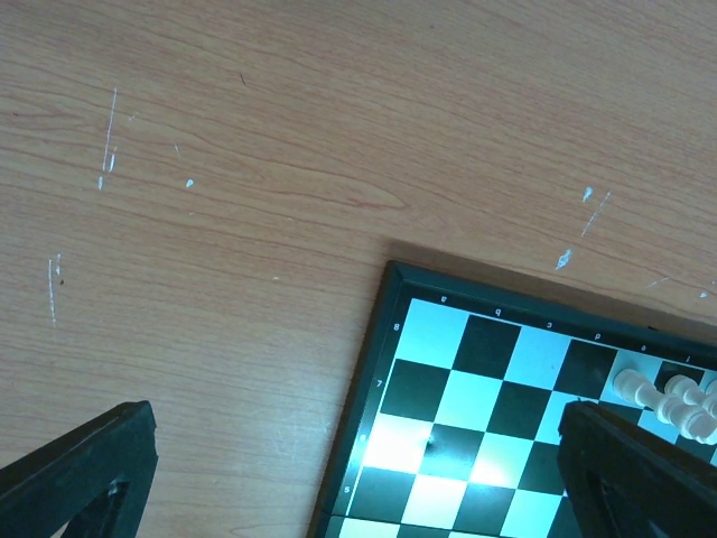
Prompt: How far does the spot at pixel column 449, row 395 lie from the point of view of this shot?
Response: approximately 23.5 cm

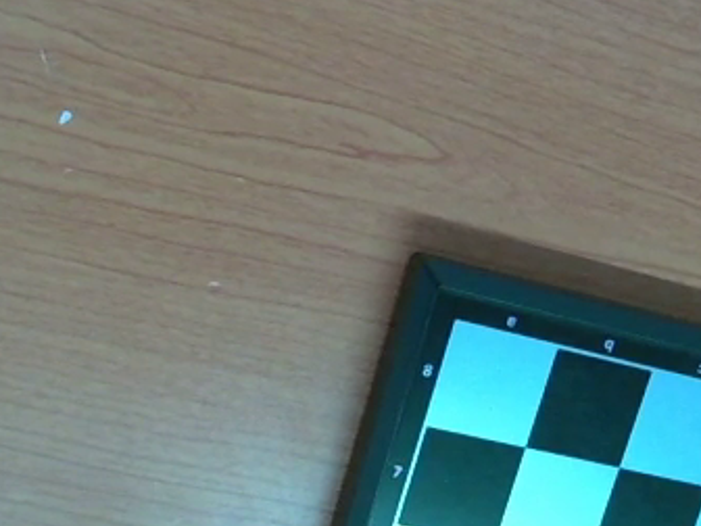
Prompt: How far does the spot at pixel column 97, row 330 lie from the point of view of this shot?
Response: approximately 23.4 cm

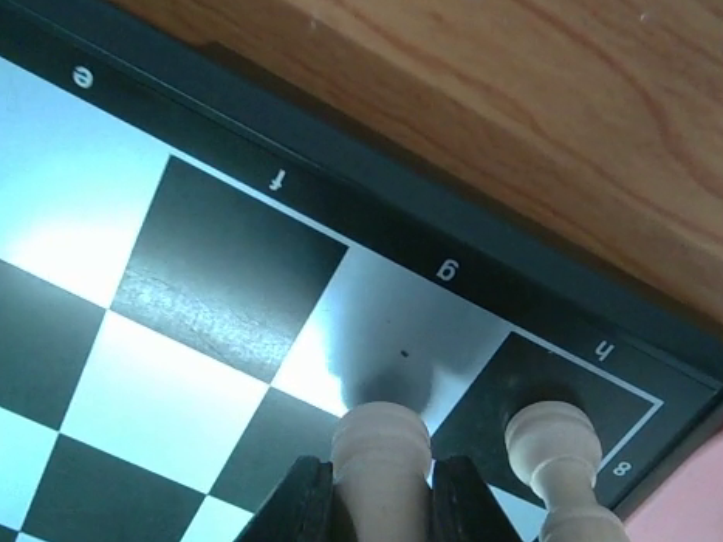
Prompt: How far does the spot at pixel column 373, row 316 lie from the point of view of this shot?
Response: approximately 10.4 cm

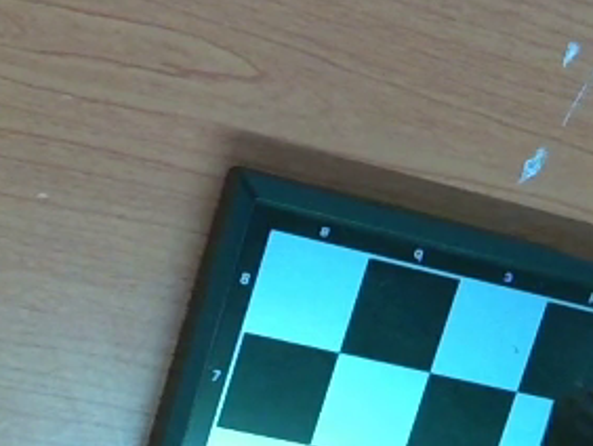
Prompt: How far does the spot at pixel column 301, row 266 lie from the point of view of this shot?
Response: approximately 25.5 cm

